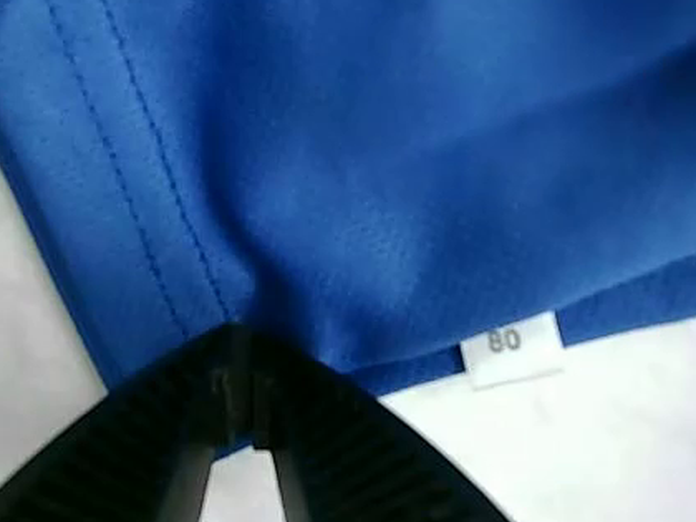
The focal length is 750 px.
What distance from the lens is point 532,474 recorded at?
12.6 centimetres

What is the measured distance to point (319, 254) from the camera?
111 mm

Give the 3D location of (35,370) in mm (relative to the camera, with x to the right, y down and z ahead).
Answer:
(-52, 18, 123)

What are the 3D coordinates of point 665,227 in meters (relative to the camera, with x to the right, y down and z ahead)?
(0.045, -0.005, 0.112)

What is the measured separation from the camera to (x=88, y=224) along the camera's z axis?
0.113 metres

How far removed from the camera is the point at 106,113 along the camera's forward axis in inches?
4.25

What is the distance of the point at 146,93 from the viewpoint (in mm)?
107

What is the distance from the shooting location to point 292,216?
0.110 meters

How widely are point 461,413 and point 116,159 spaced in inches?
2.64

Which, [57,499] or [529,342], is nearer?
[57,499]

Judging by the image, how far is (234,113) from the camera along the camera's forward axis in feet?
0.353

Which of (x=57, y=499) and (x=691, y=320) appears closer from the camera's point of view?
(x=57, y=499)

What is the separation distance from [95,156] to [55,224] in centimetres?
1.3

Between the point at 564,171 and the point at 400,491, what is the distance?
50mm

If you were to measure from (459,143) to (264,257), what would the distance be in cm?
3.3

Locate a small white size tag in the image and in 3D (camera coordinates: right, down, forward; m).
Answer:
[507, 347], at (0.024, 0.013, 0.117)

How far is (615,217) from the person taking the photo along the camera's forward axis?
0.108 meters
